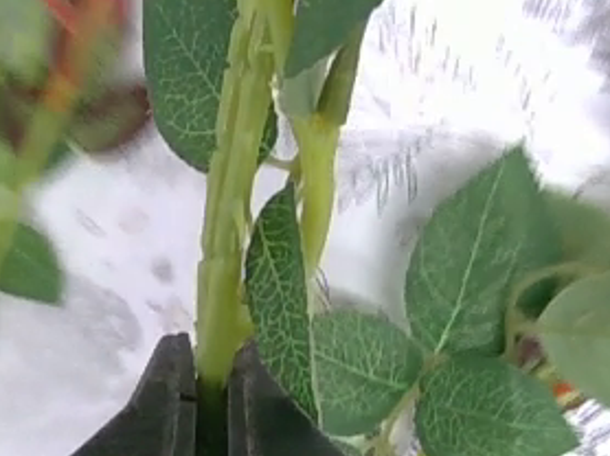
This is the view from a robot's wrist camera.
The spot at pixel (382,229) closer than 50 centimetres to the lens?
yep
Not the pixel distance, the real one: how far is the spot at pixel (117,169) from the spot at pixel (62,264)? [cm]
That's roughly 3.0 centimetres.
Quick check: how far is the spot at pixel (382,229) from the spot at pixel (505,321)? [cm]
About 4.1 centimetres.
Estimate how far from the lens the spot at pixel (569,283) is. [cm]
Estimated at 20.5 centimetres.
